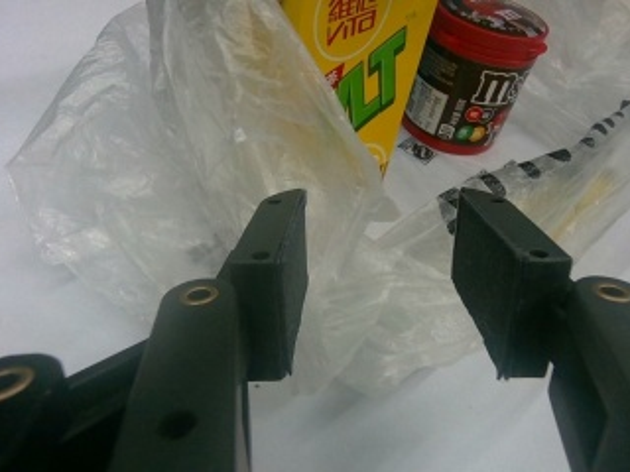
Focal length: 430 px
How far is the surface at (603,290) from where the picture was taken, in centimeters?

From where the picture was taken, the surface at (603,290) is about 6.8 cm away.

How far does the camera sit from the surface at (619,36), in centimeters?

The surface at (619,36) has a depth from the camera of 25.5 cm.

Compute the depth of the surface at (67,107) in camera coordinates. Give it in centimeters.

In this image, the depth of the surface at (67,107) is roughly 17.6 cm.

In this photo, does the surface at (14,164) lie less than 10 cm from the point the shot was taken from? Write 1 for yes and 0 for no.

0

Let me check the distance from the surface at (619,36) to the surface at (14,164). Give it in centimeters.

From the surface at (619,36) to the surface at (14,164) it is 33.3 cm.

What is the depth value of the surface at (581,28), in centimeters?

From where the picture was taken, the surface at (581,28) is about 25.5 cm away.

